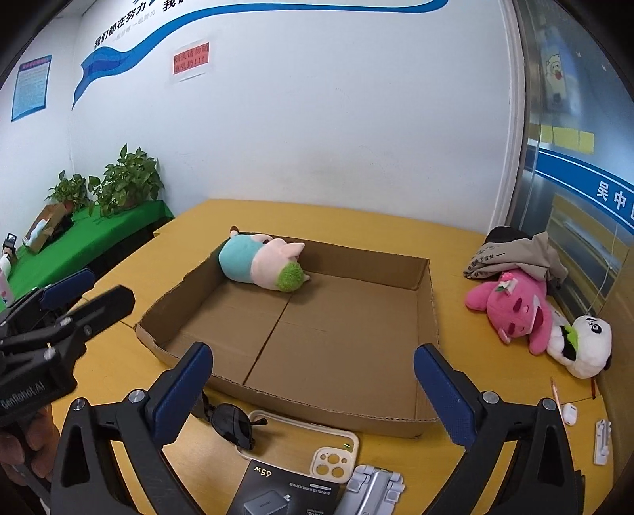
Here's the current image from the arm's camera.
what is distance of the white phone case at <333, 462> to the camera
23.5 centimeters
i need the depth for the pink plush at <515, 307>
34.4 centimeters
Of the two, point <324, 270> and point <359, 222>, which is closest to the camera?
point <324, 270>
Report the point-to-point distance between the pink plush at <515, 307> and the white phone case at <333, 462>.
41.4 centimeters
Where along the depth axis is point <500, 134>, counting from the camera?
60.3 centimeters
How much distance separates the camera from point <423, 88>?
61.1 centimeters
